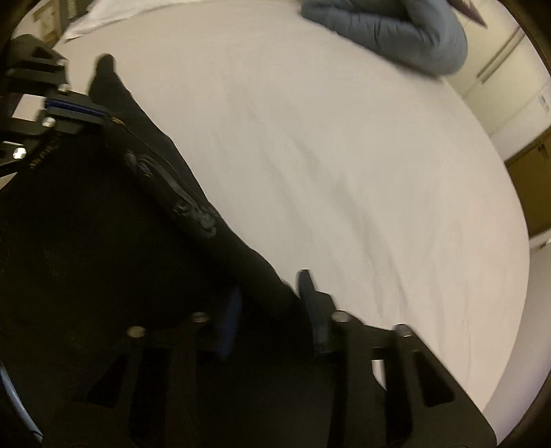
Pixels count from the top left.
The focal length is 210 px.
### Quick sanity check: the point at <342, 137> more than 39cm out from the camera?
Nope.

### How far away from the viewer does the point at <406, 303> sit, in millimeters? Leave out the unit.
195

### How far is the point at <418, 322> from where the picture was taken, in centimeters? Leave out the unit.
18.9

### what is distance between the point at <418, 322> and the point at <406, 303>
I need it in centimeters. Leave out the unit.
3.6

